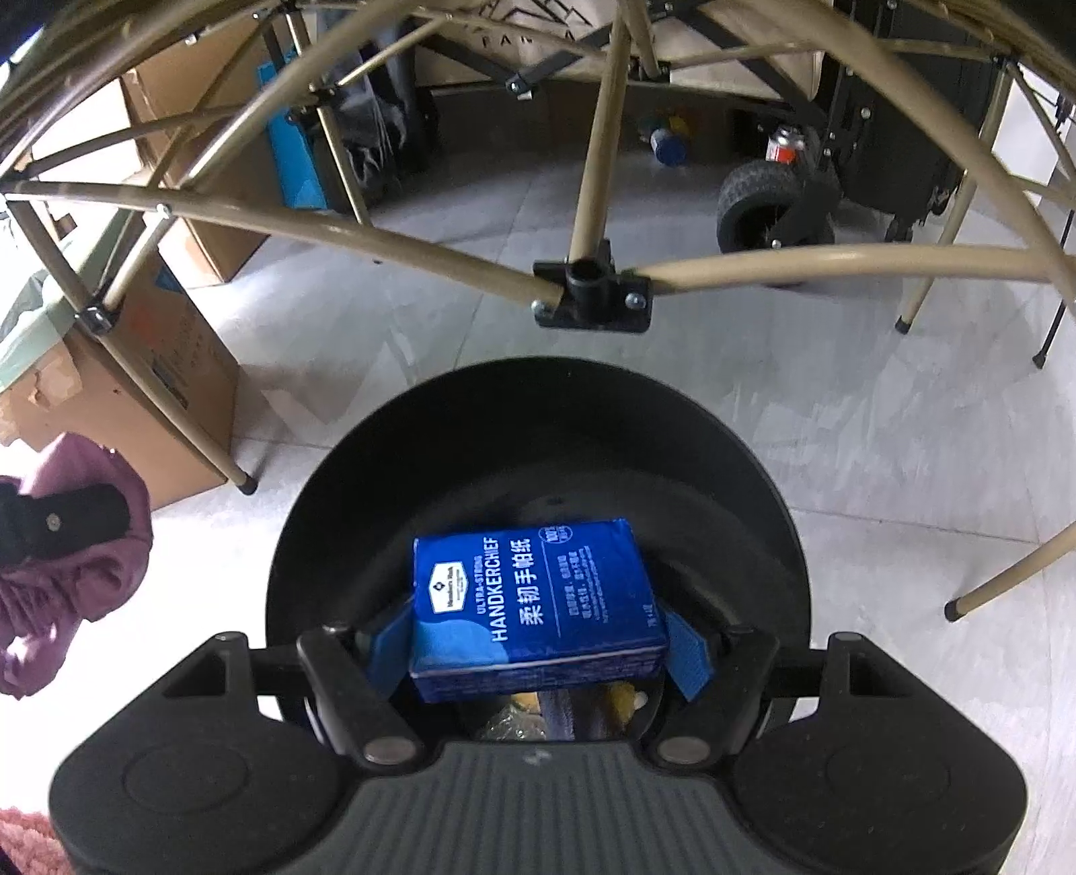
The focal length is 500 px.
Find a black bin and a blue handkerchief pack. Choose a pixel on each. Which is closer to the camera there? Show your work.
Black bin: pixel (760, 498), depth: about 19.6 cm
Blue handkerchief pack: pixel (538, 606), depth: about 12.4 cm
Comparison: 12.4 < 19.6
Answer: blue handkerchief pack
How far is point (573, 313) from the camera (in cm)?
19.7
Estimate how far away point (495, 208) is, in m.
0.768
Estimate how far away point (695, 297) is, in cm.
62.4
